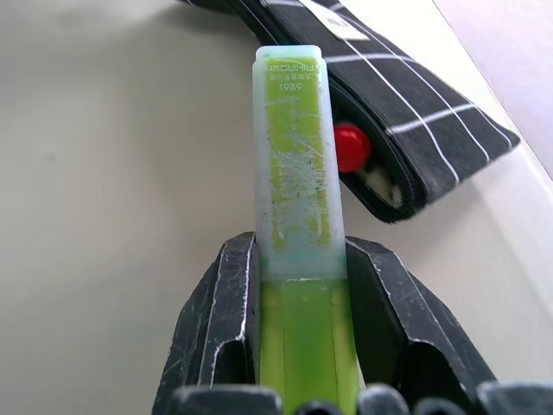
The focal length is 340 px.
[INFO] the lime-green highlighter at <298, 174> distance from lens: 10 cm
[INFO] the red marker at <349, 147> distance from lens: 14 cm
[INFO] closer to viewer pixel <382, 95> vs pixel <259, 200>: pixel <259, 200>
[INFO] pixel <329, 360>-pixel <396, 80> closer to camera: pixel <329, 360>
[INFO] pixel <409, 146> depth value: 14 cm
